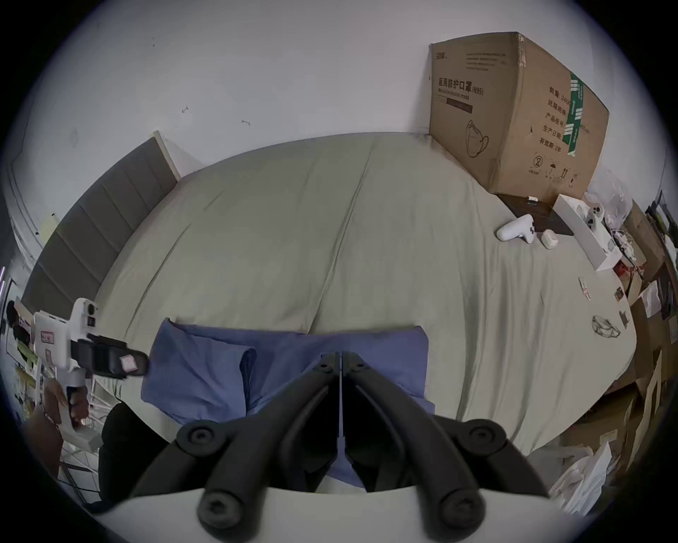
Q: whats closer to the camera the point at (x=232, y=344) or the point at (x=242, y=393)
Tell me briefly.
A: That's the point at (x=242, y=393).
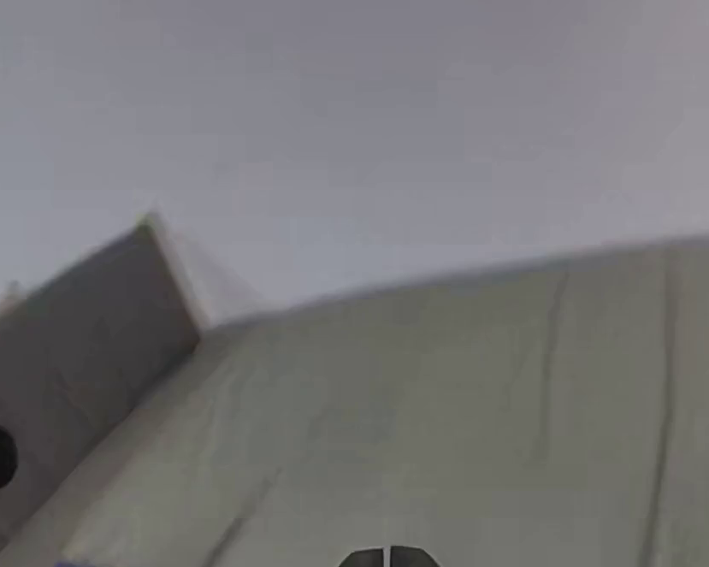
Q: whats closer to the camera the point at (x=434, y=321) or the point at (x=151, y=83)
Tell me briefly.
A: That's the point at (x=434, y=321).
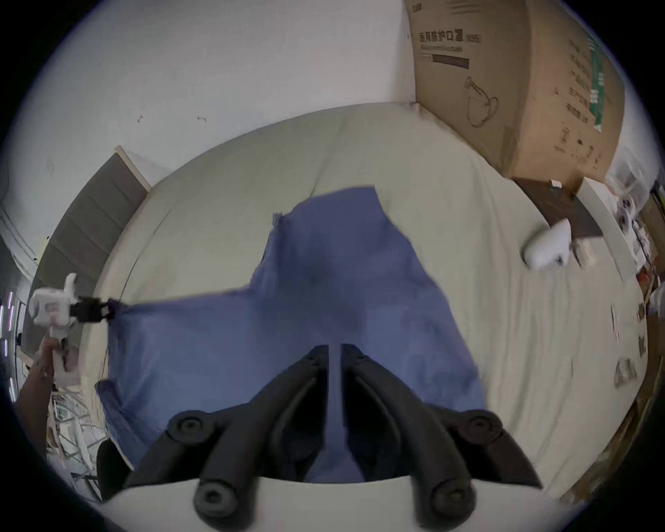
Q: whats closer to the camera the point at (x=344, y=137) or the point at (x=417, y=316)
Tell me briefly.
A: That's the point at (x=417, y=316).
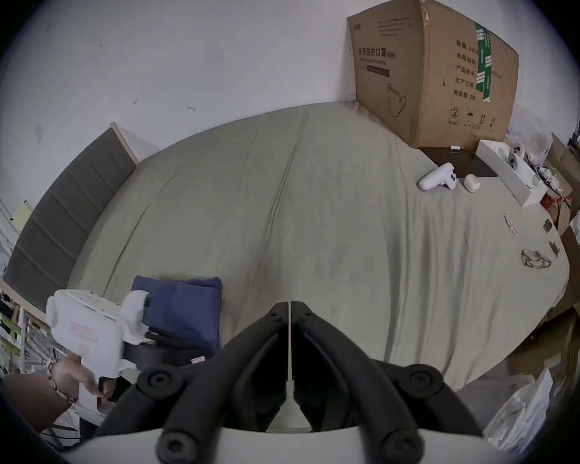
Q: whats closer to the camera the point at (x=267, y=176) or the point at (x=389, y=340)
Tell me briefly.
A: That's the point at (x=389, y=340).
